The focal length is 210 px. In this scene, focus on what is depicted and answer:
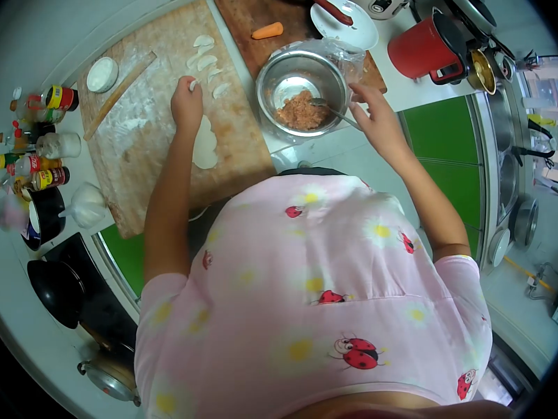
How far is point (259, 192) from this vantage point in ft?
1.084

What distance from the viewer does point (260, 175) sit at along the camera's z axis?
50.5 cm

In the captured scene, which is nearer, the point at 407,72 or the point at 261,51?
the point at 261,51

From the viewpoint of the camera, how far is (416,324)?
15.0 centimetres

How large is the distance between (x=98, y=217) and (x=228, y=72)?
53.8cm

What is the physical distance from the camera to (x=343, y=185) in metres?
0.345

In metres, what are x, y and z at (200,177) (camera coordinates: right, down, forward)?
(-0.186, -0.076, 0.481)

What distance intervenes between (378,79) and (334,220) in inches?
17.41

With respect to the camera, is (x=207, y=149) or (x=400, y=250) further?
(x=207, y=149)

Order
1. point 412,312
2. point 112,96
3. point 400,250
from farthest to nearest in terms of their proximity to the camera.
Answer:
point 112,96, point 400,250, point 412,312

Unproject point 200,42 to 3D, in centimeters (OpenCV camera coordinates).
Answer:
(-18.4, -39.9, 37.1)

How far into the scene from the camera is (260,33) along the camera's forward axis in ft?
1.235

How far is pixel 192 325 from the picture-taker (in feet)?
0.561

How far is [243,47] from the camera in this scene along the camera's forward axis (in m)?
0.403

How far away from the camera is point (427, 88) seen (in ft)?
1.603

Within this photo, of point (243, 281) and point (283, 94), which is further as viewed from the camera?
point (283, 94)

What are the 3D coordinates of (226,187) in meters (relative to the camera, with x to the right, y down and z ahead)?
(-0.125, -0.052, 0.499)

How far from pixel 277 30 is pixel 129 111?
0.427 meters

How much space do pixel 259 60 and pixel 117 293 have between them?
2.769ft

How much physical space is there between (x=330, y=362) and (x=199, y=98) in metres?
0.449

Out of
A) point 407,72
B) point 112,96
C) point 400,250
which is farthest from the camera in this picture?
point 407,72

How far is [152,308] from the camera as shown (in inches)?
7.33

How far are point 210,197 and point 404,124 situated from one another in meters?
1.279
